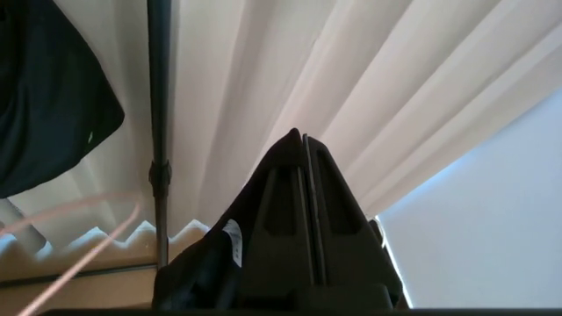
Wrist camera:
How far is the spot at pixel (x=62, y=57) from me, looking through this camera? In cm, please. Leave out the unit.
41.4
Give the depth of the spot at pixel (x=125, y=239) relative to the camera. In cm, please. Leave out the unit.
109.7
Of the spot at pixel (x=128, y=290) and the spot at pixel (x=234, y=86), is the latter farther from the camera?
No.
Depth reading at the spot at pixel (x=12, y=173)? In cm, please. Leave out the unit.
42.6
